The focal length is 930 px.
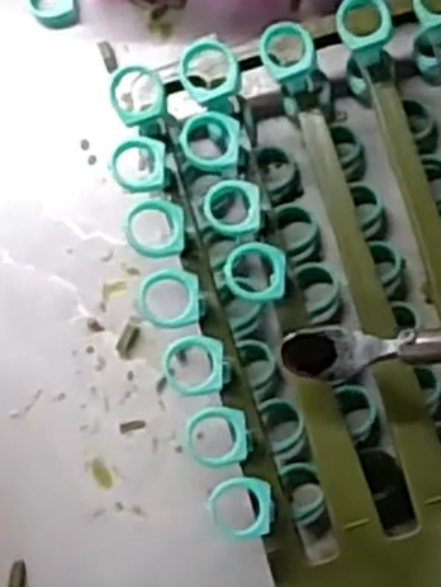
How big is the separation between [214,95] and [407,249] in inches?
4.80

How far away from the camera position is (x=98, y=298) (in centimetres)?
50.0

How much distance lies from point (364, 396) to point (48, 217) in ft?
0.632

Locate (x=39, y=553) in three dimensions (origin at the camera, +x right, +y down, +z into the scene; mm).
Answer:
(-90, 130, 471)

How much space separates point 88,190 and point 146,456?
14.6 centimetres

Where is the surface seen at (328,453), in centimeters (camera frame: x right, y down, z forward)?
(4.9, 7.3, 42.0)

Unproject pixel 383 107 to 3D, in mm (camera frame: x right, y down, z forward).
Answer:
(81, -91, 470)

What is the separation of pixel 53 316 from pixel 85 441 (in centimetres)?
6.7

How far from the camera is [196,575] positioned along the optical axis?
45.9 cm

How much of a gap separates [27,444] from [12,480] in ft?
0.064

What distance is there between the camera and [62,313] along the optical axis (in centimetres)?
50.0

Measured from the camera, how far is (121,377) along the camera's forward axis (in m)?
0.488

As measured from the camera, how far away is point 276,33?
1.543 ft

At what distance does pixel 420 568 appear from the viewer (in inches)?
15.50

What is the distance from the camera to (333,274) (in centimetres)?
47.9

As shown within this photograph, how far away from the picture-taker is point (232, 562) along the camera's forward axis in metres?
0.456

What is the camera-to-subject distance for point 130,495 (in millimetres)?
472

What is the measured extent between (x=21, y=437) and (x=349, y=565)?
18.4cm
